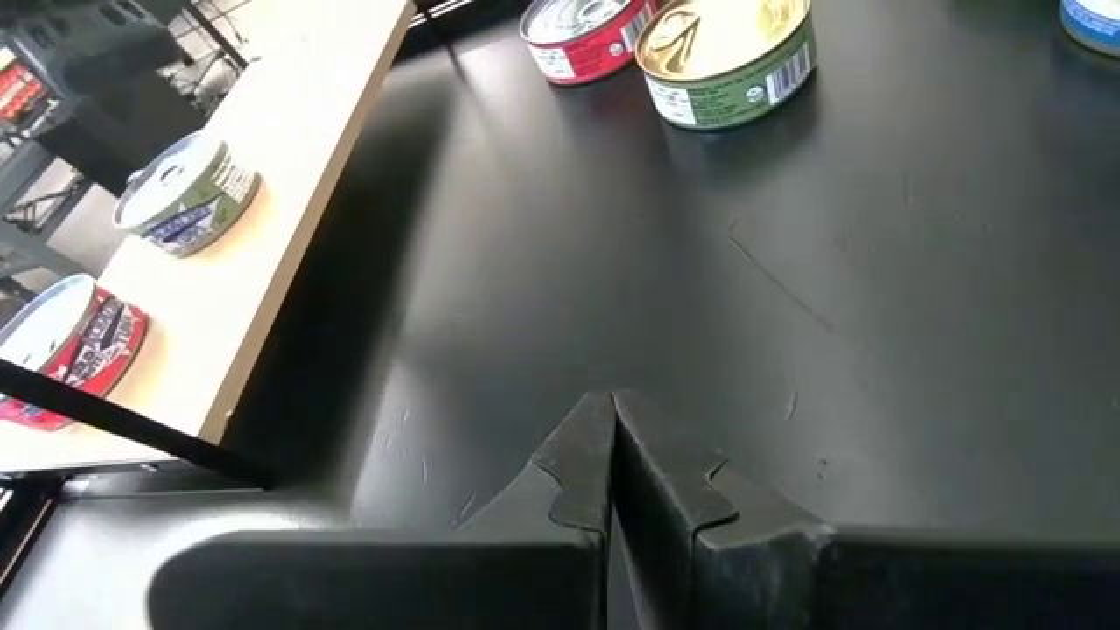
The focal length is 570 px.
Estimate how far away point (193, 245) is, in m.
0.347
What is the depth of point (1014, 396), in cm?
16.6
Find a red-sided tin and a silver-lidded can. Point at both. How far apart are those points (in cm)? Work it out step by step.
Red-sided tin: at (581, 34), depth ~ 32.7 cm
Silver-lidded can: at (188, 195), depth ~ 33.0 cm
Gap in the image plane ~ 24.9 cm
Depth gap = 33.0 - 32.7 = 0.3 cm
Distance = sqrt(gap in the image plane**2 + depth gap**2) = sqrt(24.9**2 + 0.3**2) = 24.9 cm
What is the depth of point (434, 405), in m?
0.259
